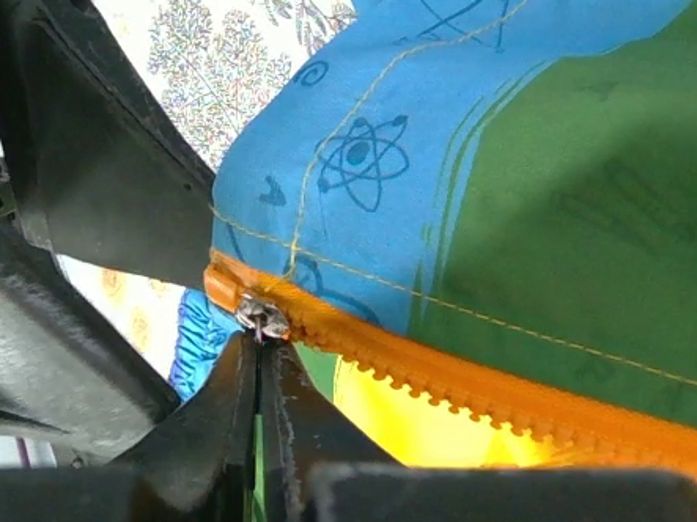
The surface at (604, 231) is at a depth of 10.7 centimetres.
Of the surface at (11, 126) and the surface at (383, 255), the camera is farther from the surface at (11, 126).
The distance between the lens and the surface at (214, 231) is 12.8 centimetres.
The depth at the surface at (62, 161) is 14.7 centimetres.
The distance from the camera to the surface at (200, 189) is 13.9 centimetres.
